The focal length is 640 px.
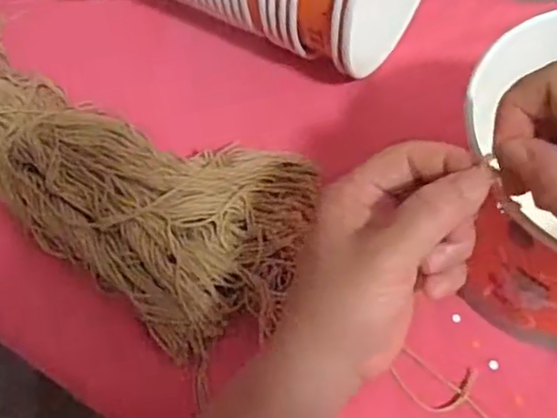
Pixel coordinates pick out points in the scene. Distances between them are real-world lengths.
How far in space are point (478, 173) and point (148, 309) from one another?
21.2 centimetres

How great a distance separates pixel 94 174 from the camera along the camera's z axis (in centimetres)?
41.6

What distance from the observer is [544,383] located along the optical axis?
1.258 feet

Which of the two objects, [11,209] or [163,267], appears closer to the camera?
[163,267]

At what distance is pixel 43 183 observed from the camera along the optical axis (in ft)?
1.36

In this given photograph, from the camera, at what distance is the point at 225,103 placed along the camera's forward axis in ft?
1.64

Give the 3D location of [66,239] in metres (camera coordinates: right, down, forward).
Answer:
(-0.137, 0.020, 0.404)

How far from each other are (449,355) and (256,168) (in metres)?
0.17

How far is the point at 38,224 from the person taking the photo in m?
0.41

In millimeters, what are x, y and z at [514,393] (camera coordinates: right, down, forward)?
(136, 106, 382)

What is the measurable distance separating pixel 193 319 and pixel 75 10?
32.0 cm

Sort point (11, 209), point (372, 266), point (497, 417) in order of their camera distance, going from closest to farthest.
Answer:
point (372, 266), point (497, 417), point (11, 209)

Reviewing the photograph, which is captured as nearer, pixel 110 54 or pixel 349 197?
pixel 349 197

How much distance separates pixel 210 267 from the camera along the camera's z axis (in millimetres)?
380

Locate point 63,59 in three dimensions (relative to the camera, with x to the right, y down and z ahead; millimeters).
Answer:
(-180, -125, 518)

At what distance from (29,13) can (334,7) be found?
0.963 ft

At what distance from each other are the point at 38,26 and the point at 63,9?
29 millimetres

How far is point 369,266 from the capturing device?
266mm

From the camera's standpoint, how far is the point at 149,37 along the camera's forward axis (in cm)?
53.5

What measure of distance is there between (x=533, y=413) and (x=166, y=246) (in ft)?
0.76

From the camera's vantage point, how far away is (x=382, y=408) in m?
0.38

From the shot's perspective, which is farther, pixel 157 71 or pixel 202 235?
pixel 157 71

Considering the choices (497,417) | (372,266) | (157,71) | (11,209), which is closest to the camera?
(372,266)
